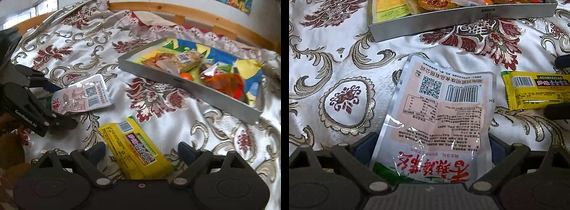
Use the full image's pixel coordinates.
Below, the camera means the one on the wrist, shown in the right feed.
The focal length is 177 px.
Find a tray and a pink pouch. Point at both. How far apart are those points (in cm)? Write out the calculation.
Tray: pixel (462, 20), depth ≈ 24.9 cm
Pink pouch: pixel (439, 115), depth ≈ 15.5 cm
Difference across the image ≈ 13.7 cm
Depth difference = 24.9 - 15.5 = 9.4 cm
Straight-line distance = √(difference across the image² + depth difference²) = √(13.7² + 9.4²) = 16.6 cm
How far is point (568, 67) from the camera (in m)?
0.18
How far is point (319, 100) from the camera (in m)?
0.16
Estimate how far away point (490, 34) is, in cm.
21.3
